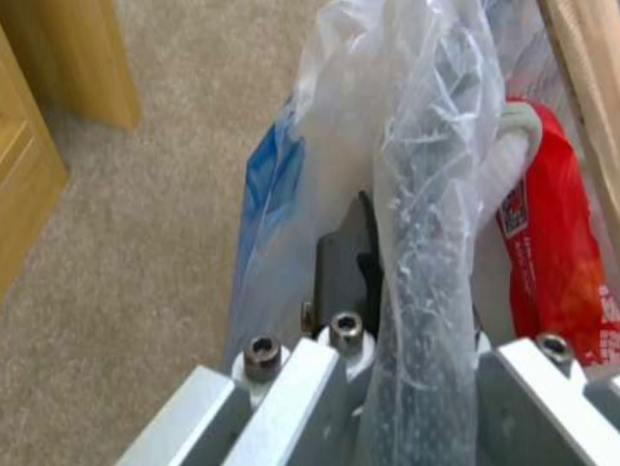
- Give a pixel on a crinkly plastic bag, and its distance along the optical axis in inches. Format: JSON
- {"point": [434, 176], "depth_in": 3.6}
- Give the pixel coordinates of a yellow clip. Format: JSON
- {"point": null}
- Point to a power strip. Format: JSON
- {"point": null}
